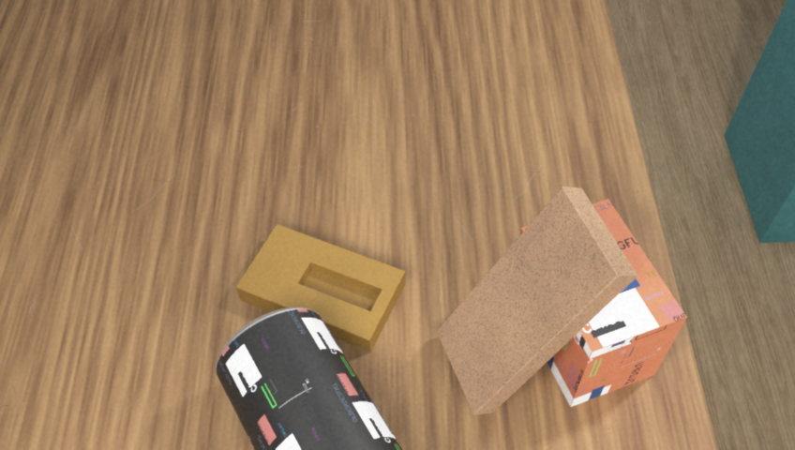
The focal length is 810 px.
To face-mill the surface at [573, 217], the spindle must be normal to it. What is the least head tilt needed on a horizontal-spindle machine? 32°.
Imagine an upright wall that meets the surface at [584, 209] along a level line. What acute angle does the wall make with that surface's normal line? 31°.
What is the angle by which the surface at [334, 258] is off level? 0°.
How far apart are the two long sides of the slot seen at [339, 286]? 1.7 centimeters.
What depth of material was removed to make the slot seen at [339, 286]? 0.9 centimeters.
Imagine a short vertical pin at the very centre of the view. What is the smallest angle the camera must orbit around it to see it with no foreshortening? 55°.
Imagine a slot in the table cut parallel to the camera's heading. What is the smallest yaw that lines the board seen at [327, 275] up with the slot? 64°.
